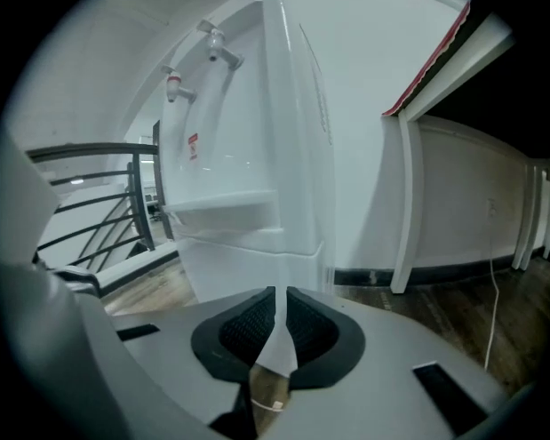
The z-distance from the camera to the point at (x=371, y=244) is 0.471 metres.
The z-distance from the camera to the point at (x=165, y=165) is 0.214 metres.
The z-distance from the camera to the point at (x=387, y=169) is 0.387 metres.
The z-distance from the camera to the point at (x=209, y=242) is 0.180 metres.
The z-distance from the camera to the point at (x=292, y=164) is 0.097 metres.
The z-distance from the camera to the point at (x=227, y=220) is 0.138 metres.
